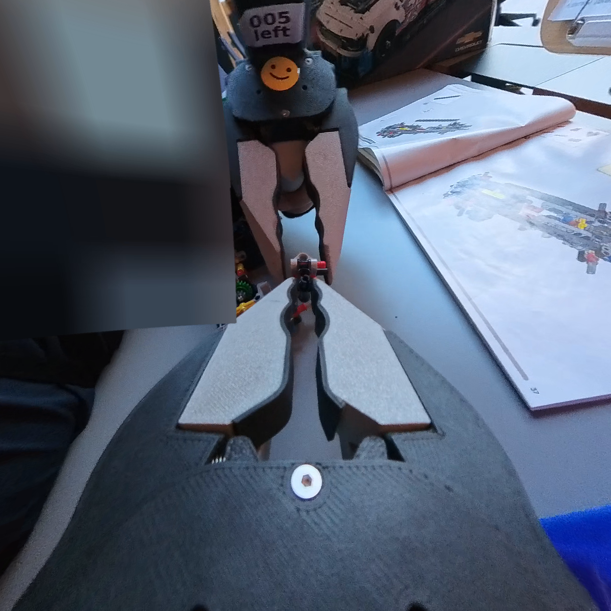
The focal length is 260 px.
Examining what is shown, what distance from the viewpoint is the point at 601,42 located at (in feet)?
0.707

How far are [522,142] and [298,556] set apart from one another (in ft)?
1.273

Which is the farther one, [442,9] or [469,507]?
[442,9]

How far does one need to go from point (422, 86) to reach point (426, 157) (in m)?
0.353

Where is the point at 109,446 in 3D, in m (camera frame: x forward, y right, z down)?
(0.059, -0.045, 0.033)

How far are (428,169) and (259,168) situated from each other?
0.713 ft

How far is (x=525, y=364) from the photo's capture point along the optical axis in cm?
14.4

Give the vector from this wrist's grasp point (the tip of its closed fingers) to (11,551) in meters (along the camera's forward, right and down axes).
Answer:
(0.023, -0.201, 0.183)

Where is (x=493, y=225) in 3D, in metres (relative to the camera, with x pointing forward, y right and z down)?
(0.216, 0.158, -0.067)

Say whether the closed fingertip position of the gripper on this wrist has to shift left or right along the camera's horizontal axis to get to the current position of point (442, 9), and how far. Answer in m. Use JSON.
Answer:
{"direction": "right", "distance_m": 0.269}

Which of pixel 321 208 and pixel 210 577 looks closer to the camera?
pixel 210 577

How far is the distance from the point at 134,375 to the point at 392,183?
13.91 inches

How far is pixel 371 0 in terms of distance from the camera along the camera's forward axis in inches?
21.10

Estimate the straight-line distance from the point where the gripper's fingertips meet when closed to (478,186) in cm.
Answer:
22.3

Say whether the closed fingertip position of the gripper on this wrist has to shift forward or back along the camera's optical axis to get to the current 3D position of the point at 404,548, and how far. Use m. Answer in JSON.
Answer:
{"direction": "back", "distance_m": 0.111}

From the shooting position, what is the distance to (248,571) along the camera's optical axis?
39 millimetres

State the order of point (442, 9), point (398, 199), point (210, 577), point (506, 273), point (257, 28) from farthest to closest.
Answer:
1. point (442, 9)
2. point (398, 199)
3. point (506, 273)
4. point (257, 28)
5. point (210, 577)

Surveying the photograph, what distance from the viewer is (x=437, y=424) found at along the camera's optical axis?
6.4 cm

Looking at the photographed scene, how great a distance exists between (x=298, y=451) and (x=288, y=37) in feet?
0.870

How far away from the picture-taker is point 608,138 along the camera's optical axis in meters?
0.229

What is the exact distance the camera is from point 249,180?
0.168 m

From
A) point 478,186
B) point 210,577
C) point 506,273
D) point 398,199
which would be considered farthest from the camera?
point 398,199

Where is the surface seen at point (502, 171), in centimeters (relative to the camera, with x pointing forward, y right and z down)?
(25.3, 19.5, -13.3)

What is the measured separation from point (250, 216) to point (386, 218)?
6.81 inches

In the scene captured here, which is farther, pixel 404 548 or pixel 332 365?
pixel 332 365

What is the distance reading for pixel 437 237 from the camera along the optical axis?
22.9cm

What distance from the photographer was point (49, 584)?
0.134ft
